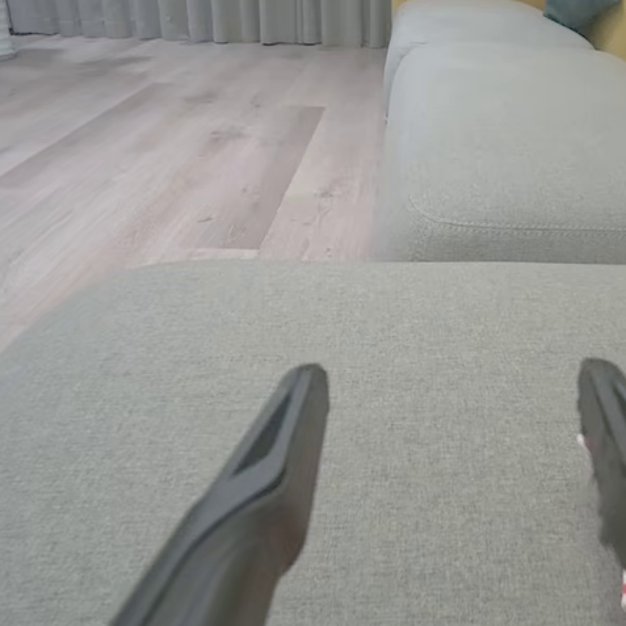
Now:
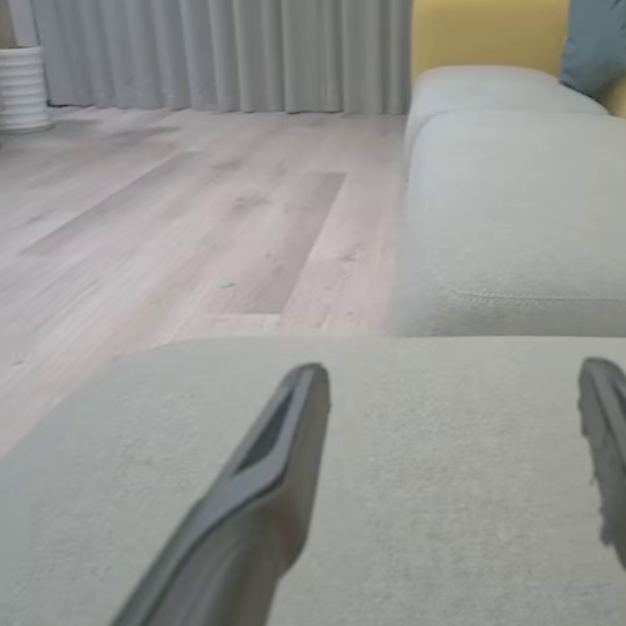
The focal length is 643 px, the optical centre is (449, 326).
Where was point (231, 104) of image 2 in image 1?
[204, 34]
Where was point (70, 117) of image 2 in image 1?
[34, 45]
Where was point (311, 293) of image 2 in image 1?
[289, 228]
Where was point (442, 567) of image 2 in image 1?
[419, 468]
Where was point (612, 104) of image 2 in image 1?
[597, 38]
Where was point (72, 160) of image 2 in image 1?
[39, 91]
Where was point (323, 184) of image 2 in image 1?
[301, 118]
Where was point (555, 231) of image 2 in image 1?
[536, 161]
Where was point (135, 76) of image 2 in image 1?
[102, 3]
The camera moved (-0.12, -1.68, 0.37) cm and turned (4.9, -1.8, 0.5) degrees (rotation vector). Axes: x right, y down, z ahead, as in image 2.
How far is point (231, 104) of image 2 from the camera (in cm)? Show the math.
Same point in image 1: (204, 34)
Lens distortion: small
With the camera's turn undone = (204, 34) rotated by (-4.9, 1.8, -0.5) degrees = (232, 103)
Parallax in x = 232 − 231 = 1 px, too small to triangulate
Depth by eye ≈ 366.0 cm
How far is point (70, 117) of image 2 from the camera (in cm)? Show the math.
Same point in image 1: (34, 45)
Lens distortion: too large to triangulate
Depth by eye ≈ 329.9 cm
